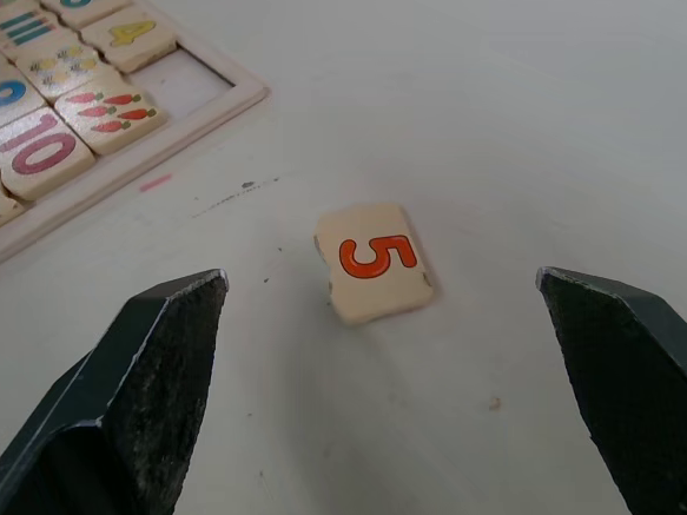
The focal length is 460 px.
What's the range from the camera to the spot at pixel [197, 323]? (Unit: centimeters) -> 8.5 cm from the camera.
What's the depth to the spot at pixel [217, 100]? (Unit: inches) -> About 6.7 in.
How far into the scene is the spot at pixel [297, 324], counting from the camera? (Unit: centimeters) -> Roughly 12.4 cm from the viewpoint.
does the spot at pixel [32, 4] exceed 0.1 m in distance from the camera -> yes
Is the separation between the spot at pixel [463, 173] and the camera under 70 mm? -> no
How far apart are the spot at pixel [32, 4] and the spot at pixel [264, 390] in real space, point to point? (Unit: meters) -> Approximately 0.214 m.
